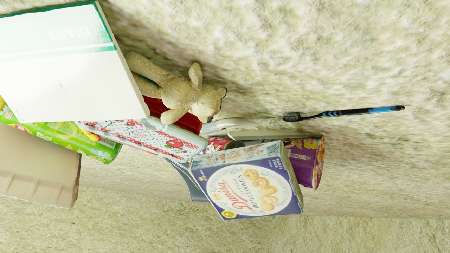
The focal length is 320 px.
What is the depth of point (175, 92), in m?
0.418
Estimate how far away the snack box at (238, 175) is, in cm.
64.3
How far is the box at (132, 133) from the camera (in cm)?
49.9
